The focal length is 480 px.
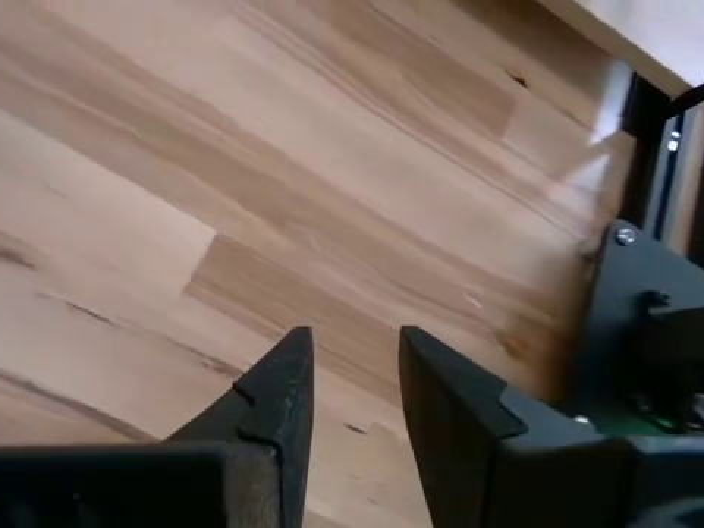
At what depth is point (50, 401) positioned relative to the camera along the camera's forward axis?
173 millimetres

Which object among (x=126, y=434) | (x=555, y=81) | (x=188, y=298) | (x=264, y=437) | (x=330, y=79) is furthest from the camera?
(x=555, y=81)

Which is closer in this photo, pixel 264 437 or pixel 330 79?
pixel 264 437

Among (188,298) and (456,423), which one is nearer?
(456,423)

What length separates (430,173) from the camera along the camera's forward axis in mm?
262

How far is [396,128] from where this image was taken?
0.261 meters

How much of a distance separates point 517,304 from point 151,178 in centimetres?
19.5

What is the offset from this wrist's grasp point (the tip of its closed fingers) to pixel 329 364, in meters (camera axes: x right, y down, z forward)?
(-0.013, 0.027, 0.107)

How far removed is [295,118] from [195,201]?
69mm

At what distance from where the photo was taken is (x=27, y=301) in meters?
0.178

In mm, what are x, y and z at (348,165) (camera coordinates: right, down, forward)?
(-2, -51, 245)

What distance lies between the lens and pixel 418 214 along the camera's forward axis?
9.96 inches

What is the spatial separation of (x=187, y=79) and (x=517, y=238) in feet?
0.633

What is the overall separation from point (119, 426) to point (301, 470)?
0.443ft

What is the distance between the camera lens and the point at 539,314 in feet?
0.870

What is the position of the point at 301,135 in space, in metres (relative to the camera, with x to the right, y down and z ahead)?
(-0.026, -0.065, 0.240)

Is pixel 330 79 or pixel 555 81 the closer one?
pixel 330 79

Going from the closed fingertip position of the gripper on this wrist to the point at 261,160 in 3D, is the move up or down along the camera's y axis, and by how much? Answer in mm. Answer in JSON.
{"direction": "up", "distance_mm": 69}

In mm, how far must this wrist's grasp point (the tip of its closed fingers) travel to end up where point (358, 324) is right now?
117

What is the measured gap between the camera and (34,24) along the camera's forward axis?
8.04 inches

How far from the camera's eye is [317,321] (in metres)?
0.219

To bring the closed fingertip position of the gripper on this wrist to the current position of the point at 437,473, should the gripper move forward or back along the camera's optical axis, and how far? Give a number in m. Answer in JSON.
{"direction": "back", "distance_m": 0.025}

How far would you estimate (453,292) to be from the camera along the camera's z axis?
25.0 cm

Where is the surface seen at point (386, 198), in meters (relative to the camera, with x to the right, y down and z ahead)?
(0.017, -0.034, 0.249)

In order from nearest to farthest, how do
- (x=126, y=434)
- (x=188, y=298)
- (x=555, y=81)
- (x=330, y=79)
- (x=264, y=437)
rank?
(x=264, y=437) < (x=126, y=434) < (x=188, y=298) < (x=330, y=79) < (x=555, y=81)

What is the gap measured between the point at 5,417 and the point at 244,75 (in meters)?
0.183

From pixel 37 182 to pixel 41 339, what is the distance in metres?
0.066
